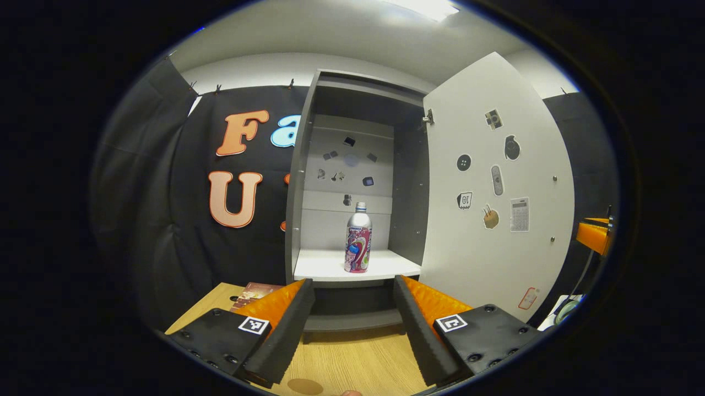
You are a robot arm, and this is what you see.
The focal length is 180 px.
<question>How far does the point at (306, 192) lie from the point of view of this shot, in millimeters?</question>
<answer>It's about 630 millimeters away.</answer>
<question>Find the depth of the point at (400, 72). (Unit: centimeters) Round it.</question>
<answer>Estimated at 117 centimeters.</answer>
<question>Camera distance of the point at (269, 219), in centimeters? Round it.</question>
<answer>Maybe 76 centimeters.</answer>
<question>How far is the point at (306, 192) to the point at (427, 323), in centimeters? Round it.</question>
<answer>They're about 61 centimeters apart.</answer>
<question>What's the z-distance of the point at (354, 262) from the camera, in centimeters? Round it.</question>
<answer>I'd estimate 41 centimeters.</answer>
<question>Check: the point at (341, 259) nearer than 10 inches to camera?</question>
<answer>no</answer>
